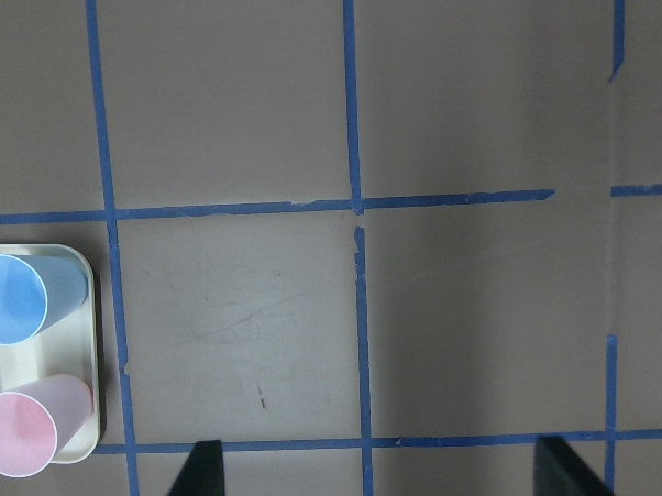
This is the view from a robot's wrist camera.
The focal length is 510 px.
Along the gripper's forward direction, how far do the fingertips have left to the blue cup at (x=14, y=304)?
0.312 meters
